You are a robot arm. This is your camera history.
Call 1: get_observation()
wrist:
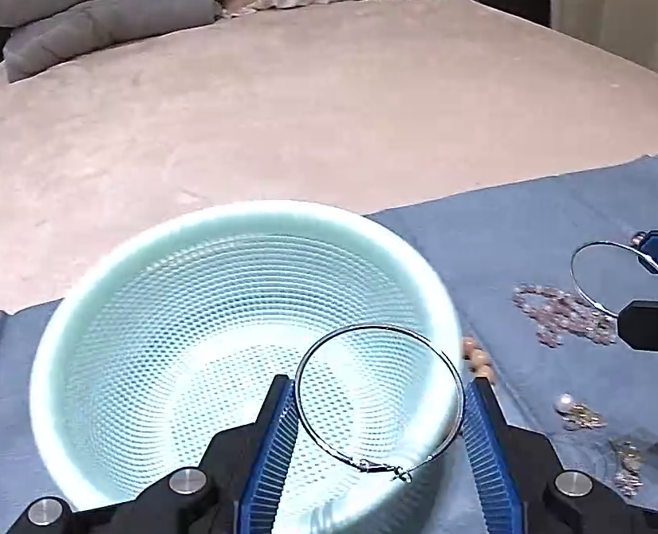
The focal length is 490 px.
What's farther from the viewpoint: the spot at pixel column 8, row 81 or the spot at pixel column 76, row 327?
spot at pixel column 8, row 81

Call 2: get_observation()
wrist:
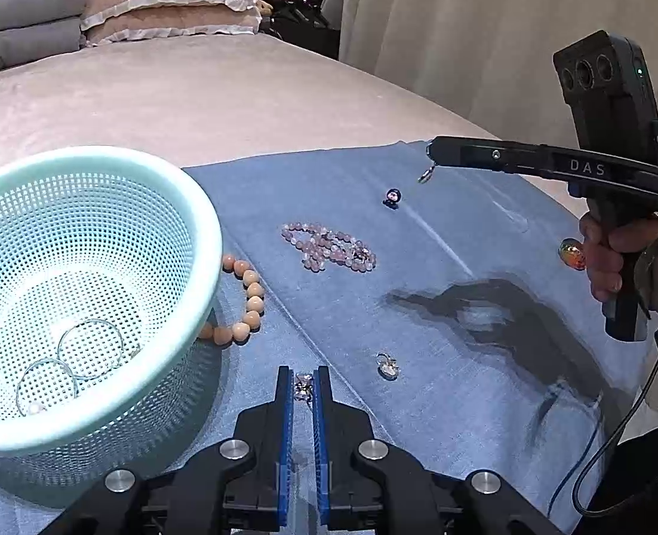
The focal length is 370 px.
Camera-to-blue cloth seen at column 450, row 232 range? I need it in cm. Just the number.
38.9

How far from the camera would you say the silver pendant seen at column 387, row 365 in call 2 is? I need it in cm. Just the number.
24.0

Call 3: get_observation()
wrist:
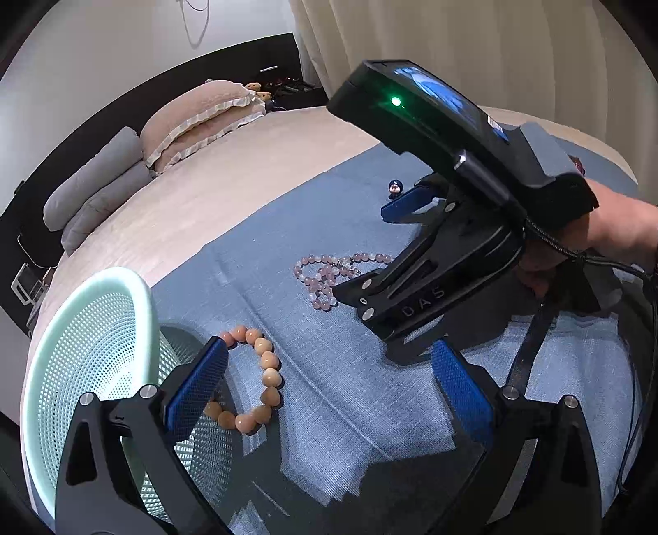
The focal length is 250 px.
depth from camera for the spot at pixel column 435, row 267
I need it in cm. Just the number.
9.9

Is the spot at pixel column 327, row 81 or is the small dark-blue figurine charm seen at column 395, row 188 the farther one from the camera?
spot at pixel column 327, row 81

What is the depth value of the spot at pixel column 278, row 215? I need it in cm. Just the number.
28.1

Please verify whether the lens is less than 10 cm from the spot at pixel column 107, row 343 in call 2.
No.

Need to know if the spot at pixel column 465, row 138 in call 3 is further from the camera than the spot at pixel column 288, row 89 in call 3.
No.

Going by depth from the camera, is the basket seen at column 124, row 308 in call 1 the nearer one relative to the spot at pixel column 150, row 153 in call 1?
Yes.

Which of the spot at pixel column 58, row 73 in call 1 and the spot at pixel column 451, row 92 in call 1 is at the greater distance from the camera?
spot at pixel column 58, row 73 in call 1

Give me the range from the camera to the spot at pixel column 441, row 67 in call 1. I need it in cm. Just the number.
73.9

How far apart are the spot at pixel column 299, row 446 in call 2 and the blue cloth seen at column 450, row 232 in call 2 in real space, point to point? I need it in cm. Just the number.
29.1

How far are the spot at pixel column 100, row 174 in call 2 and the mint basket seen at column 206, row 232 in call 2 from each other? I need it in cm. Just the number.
11.0

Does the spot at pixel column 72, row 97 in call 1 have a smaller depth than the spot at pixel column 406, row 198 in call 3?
No.

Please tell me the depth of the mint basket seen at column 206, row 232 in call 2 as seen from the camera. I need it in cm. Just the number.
18.8

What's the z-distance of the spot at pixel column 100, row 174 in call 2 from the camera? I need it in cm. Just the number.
21.7

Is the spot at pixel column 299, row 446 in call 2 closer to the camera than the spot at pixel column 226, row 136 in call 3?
Yes.

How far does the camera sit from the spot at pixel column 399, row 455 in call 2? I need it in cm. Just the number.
7.8

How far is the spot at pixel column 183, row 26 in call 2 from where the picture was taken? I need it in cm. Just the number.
106.2

